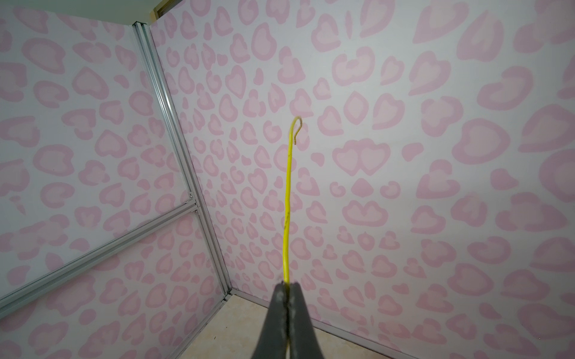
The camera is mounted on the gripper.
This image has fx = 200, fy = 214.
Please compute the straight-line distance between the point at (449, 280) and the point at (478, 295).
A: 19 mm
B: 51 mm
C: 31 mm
B
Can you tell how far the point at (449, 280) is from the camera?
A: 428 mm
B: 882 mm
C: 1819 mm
A
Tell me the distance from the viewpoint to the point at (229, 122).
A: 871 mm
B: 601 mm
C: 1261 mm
B
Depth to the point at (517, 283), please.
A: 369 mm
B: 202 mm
A
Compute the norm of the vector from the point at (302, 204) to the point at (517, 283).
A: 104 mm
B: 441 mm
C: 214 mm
B
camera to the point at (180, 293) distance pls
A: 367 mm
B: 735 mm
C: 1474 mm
B
